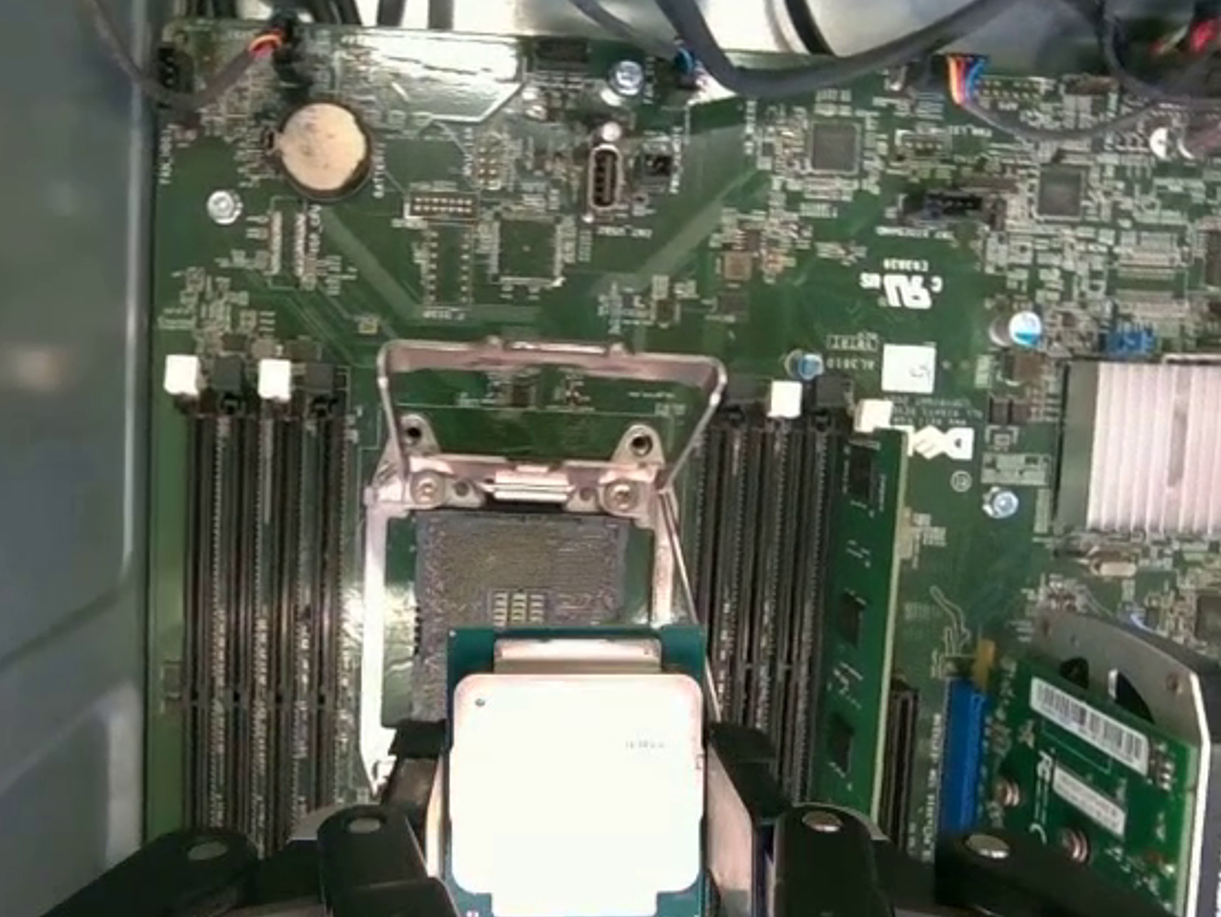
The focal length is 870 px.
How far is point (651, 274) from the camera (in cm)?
21.4
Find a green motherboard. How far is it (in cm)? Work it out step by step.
Pixel: (854, 243)
Endpoints: (153, 434), (1059, 446)
Span in the image = sqrt((1059 - 153)**2 + (446 - 434)**2) = 906 px
True span ~ 22.7 cm
Distance = focal length * true span / span in the image = 870 * 22.7 / 906 = 21.8 cm
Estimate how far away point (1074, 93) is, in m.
0.216
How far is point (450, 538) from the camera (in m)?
0.212
